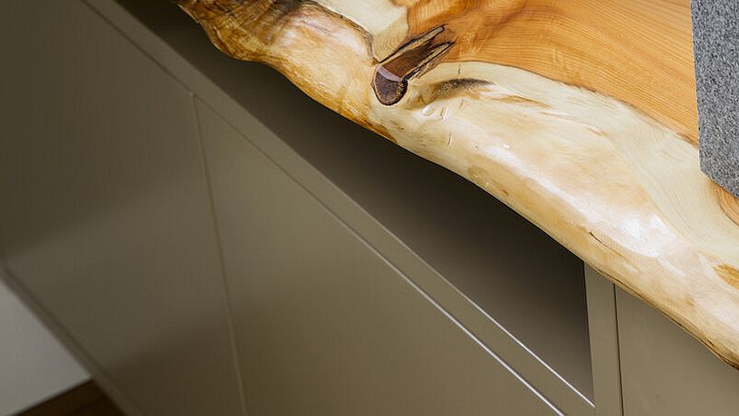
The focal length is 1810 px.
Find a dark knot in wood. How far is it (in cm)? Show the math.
Pixel: (407, 63)
Edge pixels: (375, 94), (445, 30)
Apparent size = sqrt((445 - 375)^2 + (94 - 30)^2) = 95 px
True size: about 6.0 cm
Distance = focal length * true size / apparent size = 1810 * 6.0 / 95 = 114.3 cm
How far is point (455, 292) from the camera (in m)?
1.224
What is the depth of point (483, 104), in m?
1.112
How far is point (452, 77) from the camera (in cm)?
113.4
